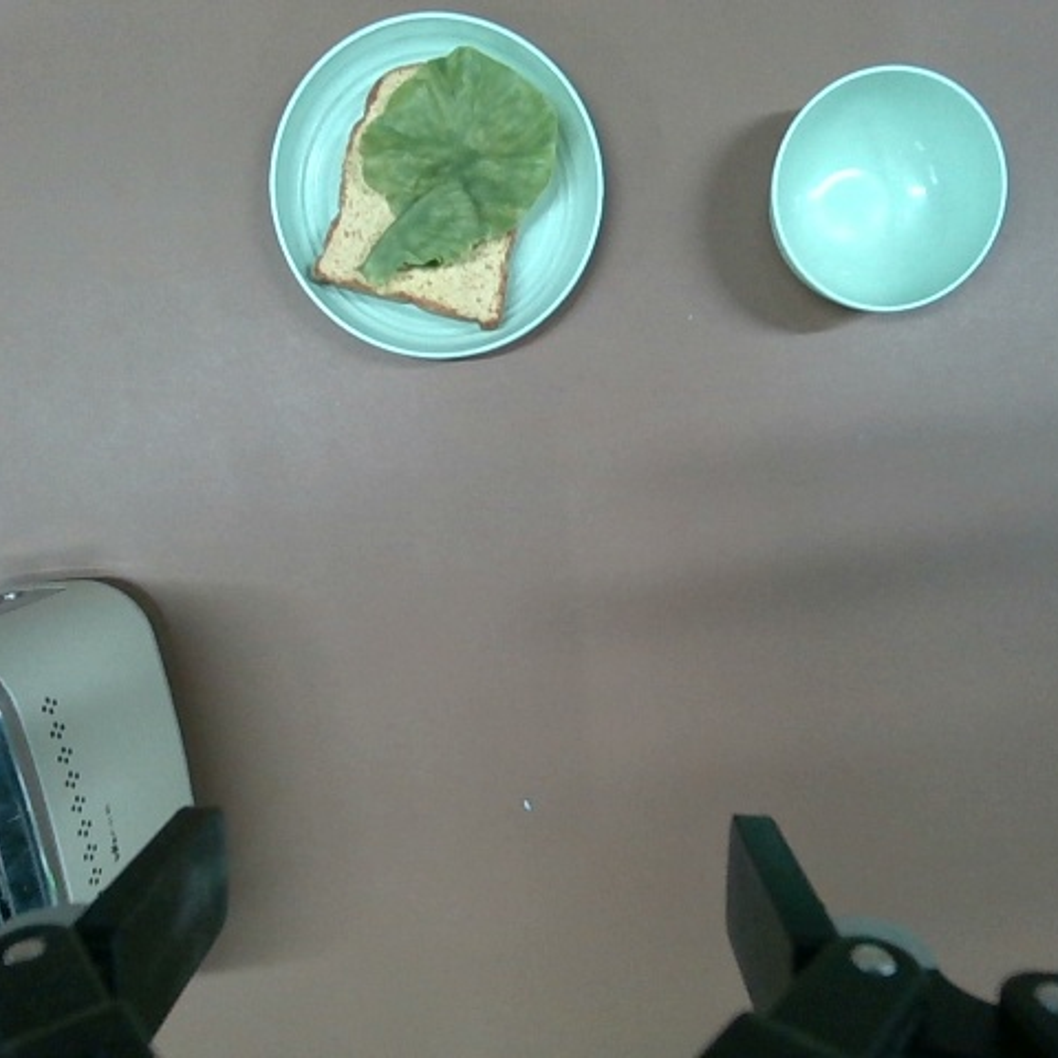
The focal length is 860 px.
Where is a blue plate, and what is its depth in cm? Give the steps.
Pixel: (560, 225)
Opposite edges: (270, 186), (602, 186)
Apparent size = 602 − 270 = 332 px
True size ≈ 20.1 cm
Distance = focal length × true size ÷ apparent size = 860 × 20.1 ÷ 332 = 52.1 cm
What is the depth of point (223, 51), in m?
0.519
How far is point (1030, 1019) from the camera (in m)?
0.093
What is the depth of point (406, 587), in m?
0.564
